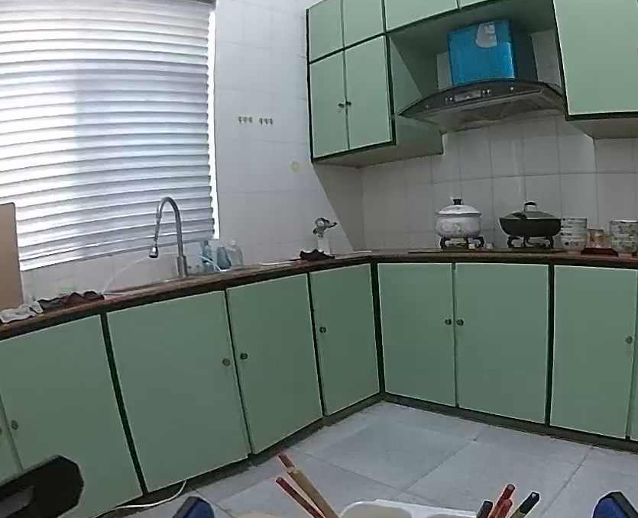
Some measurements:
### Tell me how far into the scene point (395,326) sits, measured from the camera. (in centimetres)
About 234.3 centimetres from the camera.

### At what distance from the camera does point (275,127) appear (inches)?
Depth: 105.6 inches.

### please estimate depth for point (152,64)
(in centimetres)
Roughly 217.0 centimetres.

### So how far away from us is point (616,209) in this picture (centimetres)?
Roughly 194.1 centimetres.

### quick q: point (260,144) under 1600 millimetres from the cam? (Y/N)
N

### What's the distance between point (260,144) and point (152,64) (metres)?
I get 0.784 metres.

